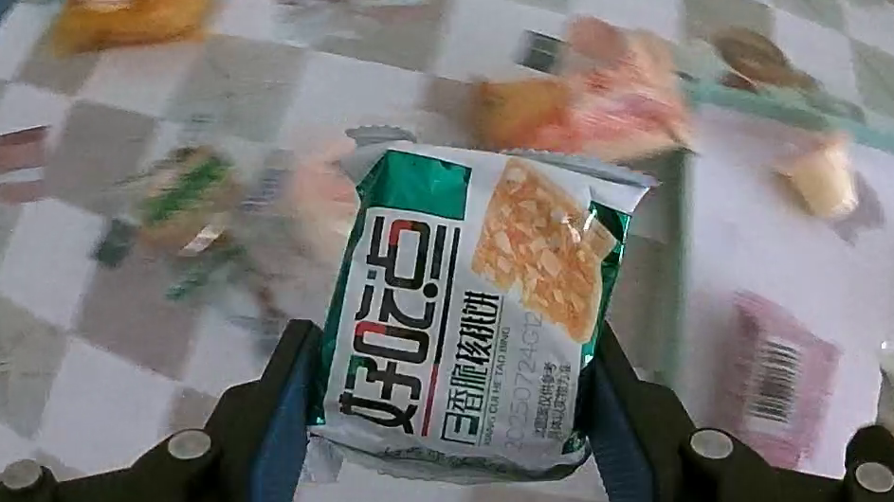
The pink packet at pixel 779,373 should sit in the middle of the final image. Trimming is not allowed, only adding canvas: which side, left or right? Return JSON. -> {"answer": "right"}
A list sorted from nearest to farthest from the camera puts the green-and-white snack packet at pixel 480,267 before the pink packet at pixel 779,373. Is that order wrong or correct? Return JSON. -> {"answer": "correct"}
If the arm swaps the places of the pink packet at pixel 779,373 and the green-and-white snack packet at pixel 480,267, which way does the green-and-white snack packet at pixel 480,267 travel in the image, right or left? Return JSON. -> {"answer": "right"}
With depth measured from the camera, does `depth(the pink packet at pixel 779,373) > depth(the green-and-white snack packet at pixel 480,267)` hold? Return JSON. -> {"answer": "yes"}
